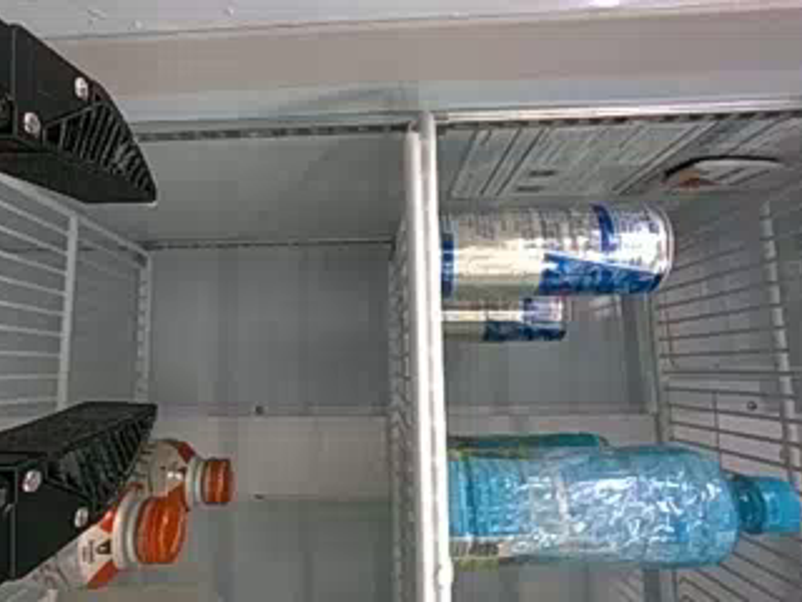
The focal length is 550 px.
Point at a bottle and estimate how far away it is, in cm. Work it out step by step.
Position in the image: (642, 505)
Opposite edges: (625, 447), (625, 563)
Span in the image = 563 - 447 = 116 px
Actual span: about 6.2 cm
Distance = focal length * actual span / span in the image = 550 * 6.2 / 116 = 29.4 cm
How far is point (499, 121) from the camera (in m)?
0.31
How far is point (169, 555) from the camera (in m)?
0.33
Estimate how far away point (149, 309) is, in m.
0.62
